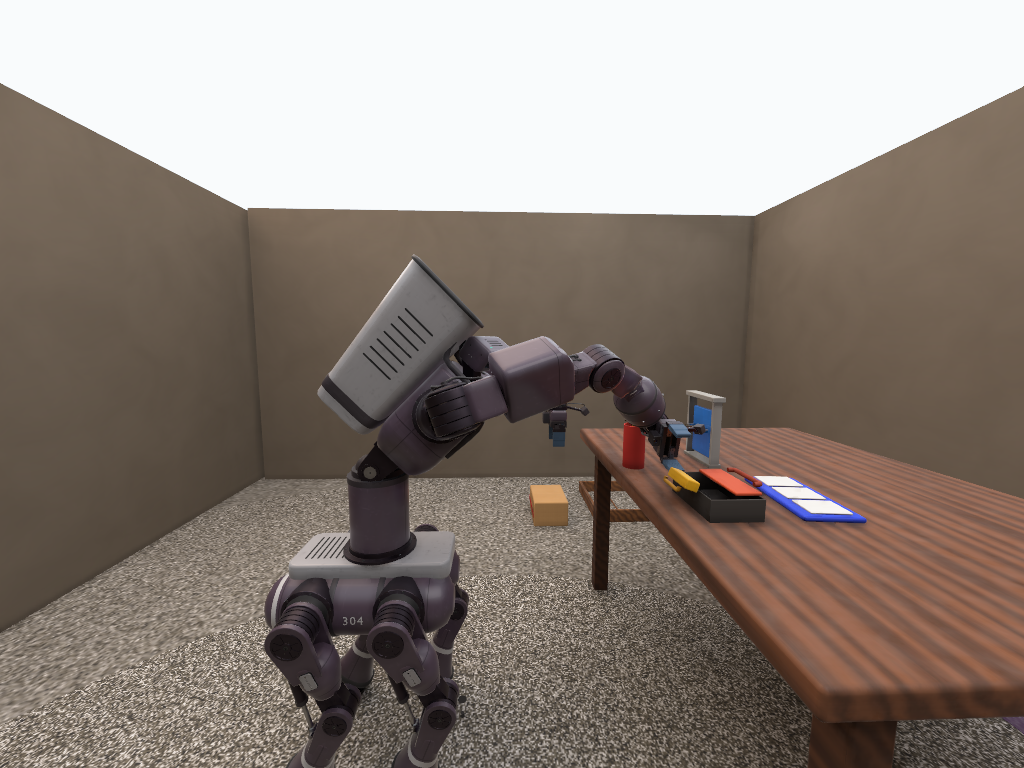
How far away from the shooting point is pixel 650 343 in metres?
3.39

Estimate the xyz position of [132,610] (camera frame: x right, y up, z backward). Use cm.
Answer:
(-165.6, -98.8, -176.0)

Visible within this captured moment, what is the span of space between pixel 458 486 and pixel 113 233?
257.7 cm

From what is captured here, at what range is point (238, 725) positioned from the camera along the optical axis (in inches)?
48.77

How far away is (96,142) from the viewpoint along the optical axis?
201.2 centimetres

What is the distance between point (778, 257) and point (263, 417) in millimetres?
4257

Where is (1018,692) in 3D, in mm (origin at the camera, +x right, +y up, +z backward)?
(620, -378, -494)

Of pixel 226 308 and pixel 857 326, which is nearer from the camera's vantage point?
pixel 857 326

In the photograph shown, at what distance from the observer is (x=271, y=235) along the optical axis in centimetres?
319.1

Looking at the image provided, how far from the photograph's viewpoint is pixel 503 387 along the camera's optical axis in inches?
33.45

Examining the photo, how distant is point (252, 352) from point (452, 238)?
6.164 ft

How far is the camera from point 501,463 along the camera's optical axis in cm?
346.2

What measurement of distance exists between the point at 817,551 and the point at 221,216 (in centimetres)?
377.7

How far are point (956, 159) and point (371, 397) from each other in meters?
2.76

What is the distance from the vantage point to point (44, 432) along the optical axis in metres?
1.78

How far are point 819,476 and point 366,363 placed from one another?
136.7 centimetres

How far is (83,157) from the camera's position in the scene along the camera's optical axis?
6.395 feet

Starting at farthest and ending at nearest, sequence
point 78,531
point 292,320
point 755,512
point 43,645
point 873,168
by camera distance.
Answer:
point 292,320, point 873,168, point 78,531, point 43,645, point 755,512

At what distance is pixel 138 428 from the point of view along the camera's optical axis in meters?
2.25

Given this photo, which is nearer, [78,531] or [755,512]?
[755,512]

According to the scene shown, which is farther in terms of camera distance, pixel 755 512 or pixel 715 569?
pixel 755 512

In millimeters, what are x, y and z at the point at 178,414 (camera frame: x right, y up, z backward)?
(-2092, -191, -2530)

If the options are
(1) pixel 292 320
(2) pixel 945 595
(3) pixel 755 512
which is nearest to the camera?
(2) pixel 945 595
